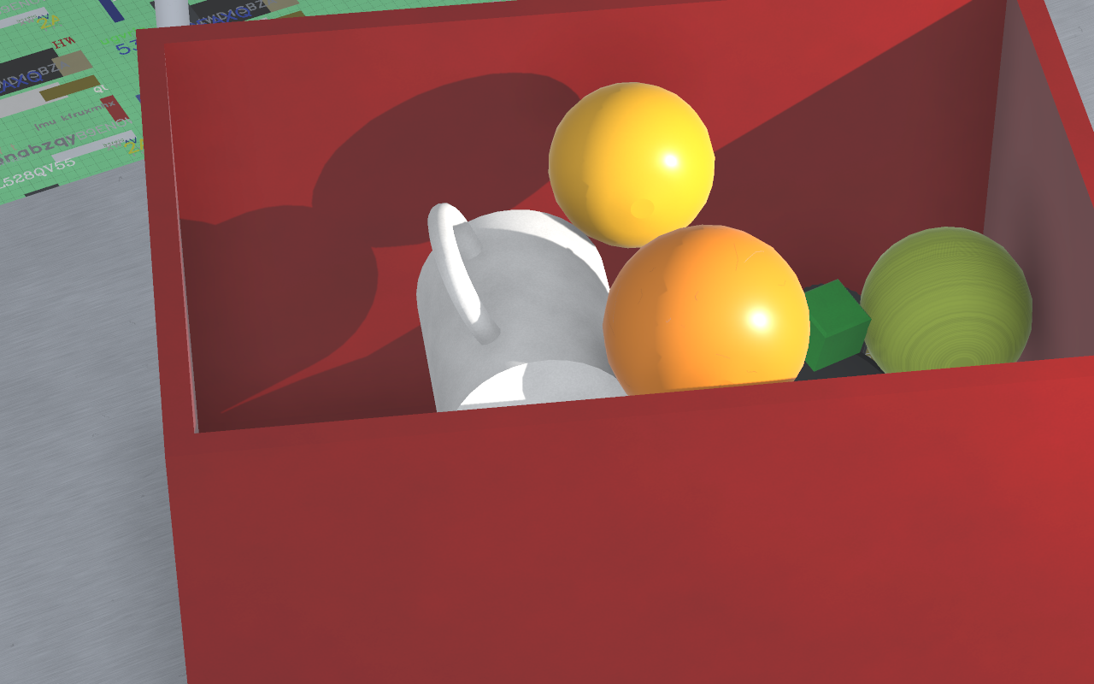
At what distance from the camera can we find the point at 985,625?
4.757 ft

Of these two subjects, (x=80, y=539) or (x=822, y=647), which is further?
(x=80, y=539)

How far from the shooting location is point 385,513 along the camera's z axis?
1367 millimetres

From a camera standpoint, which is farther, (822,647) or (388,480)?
(822,647)

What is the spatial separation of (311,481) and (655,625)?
0.160m

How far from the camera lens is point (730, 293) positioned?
54.83 inches

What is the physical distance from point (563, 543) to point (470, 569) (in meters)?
0.037

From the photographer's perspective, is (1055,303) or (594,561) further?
(1055,303)

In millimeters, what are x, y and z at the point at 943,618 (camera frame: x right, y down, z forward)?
(156, 109, 1444)

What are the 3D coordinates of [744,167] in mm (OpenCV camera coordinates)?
(86, -76, 1603)

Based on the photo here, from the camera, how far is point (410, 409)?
5.485 ft

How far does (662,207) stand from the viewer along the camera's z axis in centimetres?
149.6

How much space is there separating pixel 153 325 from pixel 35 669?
0.223 metres

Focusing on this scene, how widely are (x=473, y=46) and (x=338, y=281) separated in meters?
0.139

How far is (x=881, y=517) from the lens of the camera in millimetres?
1402

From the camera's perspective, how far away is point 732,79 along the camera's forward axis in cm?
157.0

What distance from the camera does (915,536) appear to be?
1.411 meters
